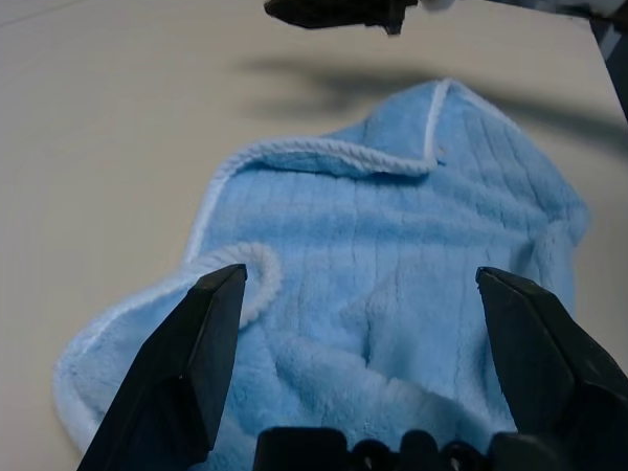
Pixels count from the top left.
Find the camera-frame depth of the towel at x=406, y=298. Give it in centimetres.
about 20.5 centimetres
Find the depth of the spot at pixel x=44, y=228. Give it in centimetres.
about 22.3 centimetres
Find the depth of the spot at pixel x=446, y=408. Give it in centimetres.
about 14.6 centimetres
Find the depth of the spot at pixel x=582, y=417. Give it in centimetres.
about 7.3 centimetres
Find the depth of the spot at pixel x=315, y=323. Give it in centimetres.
about 18.9 centimetres
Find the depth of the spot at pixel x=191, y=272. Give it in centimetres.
about 19.9 centimetres
